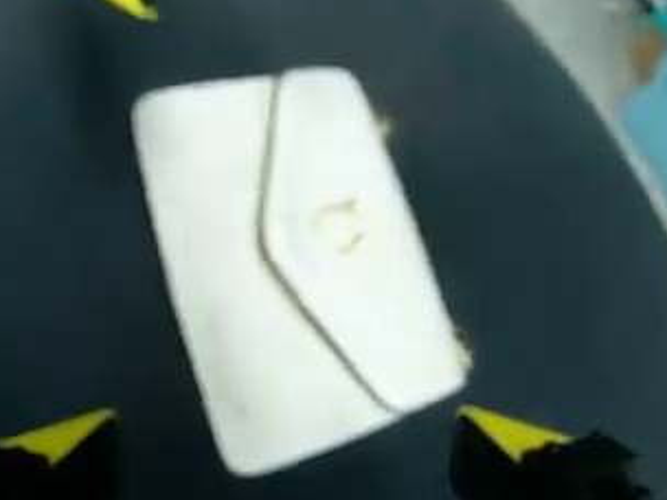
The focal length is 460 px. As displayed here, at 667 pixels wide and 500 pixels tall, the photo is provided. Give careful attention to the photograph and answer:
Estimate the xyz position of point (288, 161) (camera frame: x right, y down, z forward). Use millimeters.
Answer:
(-23, -46, 237)

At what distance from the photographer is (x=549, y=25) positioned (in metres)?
1.726

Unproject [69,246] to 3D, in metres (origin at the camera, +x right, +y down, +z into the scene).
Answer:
(-0.168, -0.002, 0.264)

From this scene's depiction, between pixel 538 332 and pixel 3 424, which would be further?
pixel 538 332

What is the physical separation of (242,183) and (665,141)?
1.831m

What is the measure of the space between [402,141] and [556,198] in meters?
0.140

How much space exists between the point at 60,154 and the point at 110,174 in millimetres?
45

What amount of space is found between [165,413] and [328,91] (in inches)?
8.24

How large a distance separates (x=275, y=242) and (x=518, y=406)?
0.663 ft

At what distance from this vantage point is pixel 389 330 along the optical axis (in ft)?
0.744

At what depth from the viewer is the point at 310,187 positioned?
236mm

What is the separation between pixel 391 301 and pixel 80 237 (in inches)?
7.74

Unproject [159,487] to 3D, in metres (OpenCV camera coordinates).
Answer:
(-0.096, 0.137, 0.228)

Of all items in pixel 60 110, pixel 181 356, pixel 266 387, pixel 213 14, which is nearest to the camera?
pixel 266 387

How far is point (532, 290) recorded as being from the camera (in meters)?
0.322

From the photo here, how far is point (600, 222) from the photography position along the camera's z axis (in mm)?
361

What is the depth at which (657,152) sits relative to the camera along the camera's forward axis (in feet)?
4.897

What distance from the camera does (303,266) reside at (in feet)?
0.728

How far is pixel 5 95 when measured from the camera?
289mm

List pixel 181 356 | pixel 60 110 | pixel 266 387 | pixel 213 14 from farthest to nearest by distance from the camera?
pixel 213 14 > pixel 60 110 > pixel 181 356 > pixel 266 387

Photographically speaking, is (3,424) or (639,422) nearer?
(3,424)

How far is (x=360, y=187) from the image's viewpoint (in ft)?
0.808
